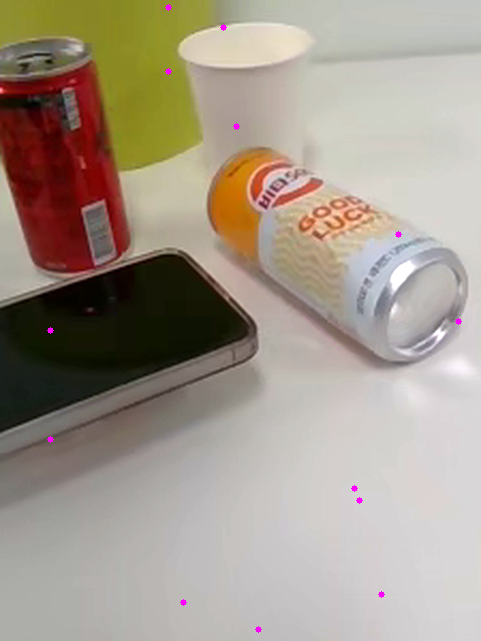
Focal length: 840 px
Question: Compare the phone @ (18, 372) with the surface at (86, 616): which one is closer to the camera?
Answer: surface at (86, 616)

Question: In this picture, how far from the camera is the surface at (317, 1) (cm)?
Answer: 65.1

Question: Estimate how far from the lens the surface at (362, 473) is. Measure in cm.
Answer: 30.5

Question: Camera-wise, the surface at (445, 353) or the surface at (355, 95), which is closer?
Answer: surface at (445, 353)

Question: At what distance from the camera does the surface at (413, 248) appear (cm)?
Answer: 33.1

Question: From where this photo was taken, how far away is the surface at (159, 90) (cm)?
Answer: 52.1

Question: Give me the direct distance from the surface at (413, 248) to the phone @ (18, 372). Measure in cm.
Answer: 15.9

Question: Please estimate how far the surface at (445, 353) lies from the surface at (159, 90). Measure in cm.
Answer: 26.1

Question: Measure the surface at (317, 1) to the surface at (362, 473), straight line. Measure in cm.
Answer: 45.7

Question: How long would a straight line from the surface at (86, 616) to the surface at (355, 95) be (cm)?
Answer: 45.2

